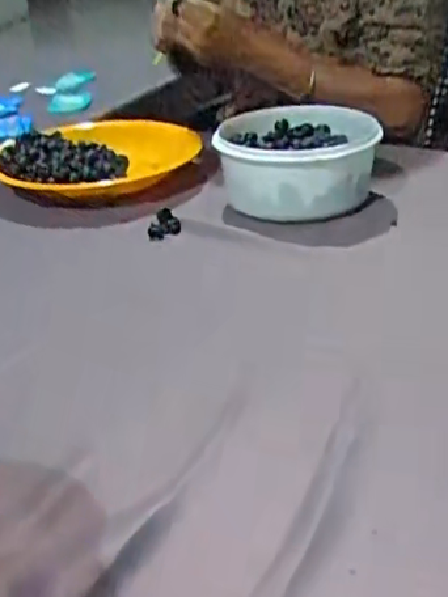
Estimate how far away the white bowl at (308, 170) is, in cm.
80.7
